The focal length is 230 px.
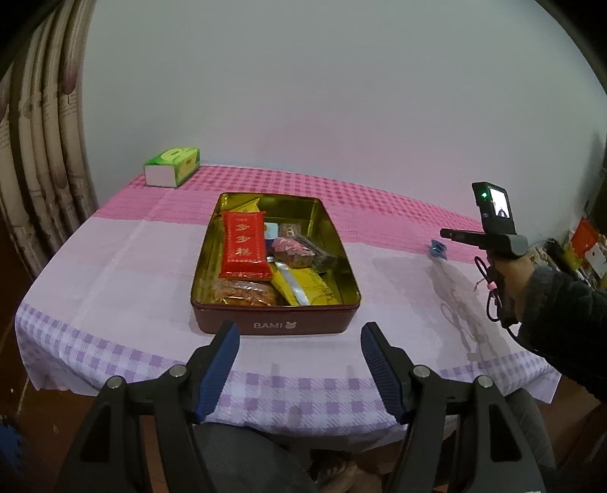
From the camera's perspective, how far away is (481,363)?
9.40 inches

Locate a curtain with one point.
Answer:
(38, 151)

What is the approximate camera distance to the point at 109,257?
0.913ft

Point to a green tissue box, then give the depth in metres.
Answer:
(173,167), 0.433 metres

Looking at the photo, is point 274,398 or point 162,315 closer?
point 274,398

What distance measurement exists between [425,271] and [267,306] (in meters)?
0.31

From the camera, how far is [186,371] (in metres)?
0.07

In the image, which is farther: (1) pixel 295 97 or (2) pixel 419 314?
(1) pixel 295 97

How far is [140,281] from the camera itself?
26.1 cm

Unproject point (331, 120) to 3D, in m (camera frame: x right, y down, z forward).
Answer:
(0.082, -0.366, 0.519)

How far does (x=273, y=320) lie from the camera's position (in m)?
0.23

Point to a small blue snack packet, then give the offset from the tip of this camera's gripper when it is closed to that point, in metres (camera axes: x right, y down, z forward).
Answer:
(437, 248), offset (0.292, -0.061, 0.297)

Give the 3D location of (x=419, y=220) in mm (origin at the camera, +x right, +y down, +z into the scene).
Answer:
(312, -106, 539)

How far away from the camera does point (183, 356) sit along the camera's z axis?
0.20m

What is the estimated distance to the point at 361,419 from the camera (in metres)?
0.18

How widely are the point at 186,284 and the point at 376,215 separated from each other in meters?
0.42

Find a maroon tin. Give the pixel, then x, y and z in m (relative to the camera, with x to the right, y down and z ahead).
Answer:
[273,325], at (-0.026, 0.065, 0.231)

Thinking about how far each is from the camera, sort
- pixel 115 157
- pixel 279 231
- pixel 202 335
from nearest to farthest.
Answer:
pixel 202 335 → pixel 279 231 → pixel 115 157

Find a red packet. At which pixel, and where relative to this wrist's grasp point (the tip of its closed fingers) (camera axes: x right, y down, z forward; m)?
(242, 242), offset (-0.069, -0.058, 0.149)

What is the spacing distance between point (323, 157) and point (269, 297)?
0.47 m

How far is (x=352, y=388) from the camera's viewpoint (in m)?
0.21

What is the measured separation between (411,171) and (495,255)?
0.44 m
